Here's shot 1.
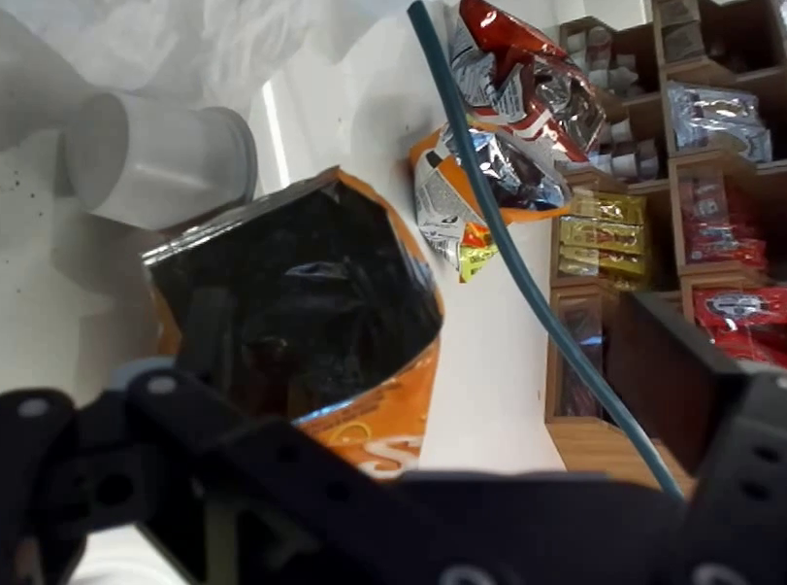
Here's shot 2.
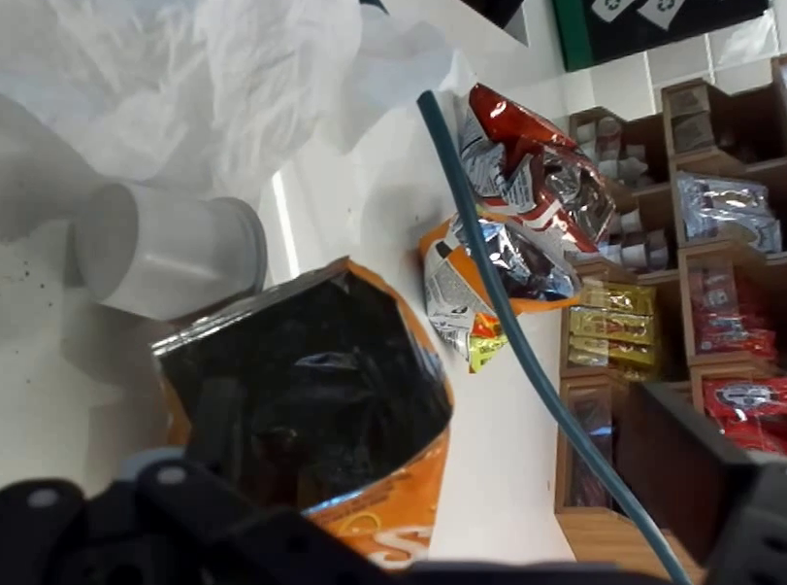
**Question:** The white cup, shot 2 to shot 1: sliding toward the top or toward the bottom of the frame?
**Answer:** Toward the top.

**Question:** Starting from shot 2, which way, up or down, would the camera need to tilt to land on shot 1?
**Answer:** Down.

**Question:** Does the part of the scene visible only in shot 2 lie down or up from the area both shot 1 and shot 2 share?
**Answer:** Up.

